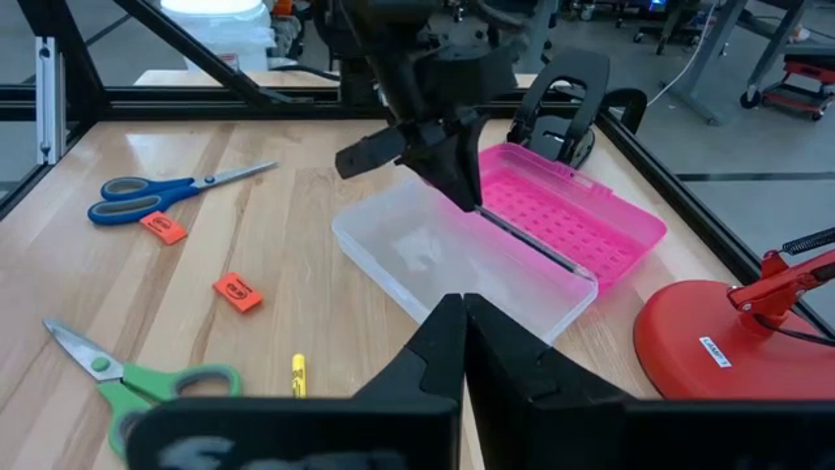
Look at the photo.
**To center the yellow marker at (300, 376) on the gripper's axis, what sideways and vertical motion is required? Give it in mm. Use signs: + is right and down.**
(-96, 143)

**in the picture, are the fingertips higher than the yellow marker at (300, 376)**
yes

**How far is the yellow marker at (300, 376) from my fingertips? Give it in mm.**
228

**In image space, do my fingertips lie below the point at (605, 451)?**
no

